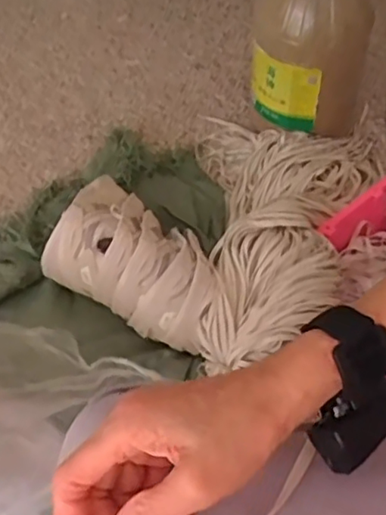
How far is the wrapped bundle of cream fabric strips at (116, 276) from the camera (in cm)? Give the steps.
Edges: (61, 216), (206, 306)
Actual size ≈ 26.0 cm
Size in pixels = sqrt((206 - 61)^2 + (306 - 216)^2) = 171 px
Focal length ≈ 600 px
Distance = focal length * actual size / size in pixels = 600 * 26.0 / 171 = 91.2 cm
